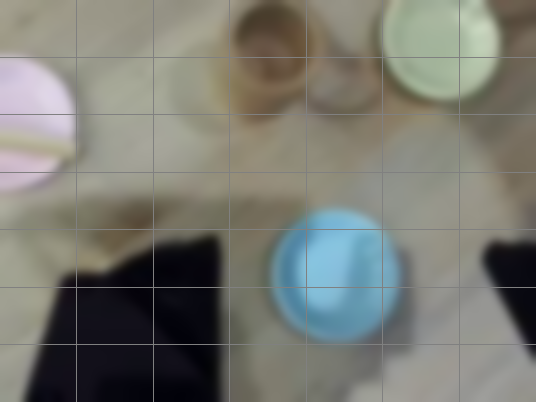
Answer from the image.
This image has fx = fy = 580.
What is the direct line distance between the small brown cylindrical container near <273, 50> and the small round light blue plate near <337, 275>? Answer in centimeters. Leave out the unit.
14.4
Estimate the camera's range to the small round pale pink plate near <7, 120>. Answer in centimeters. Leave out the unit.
33.2
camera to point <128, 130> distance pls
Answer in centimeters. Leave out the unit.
35.0
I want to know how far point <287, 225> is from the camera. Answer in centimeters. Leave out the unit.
36.3
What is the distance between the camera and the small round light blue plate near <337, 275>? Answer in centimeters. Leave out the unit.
36.2
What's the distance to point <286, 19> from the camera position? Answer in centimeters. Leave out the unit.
33.1
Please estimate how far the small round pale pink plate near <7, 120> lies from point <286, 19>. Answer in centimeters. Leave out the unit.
17.2
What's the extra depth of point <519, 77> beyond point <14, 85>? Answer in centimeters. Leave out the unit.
7.2
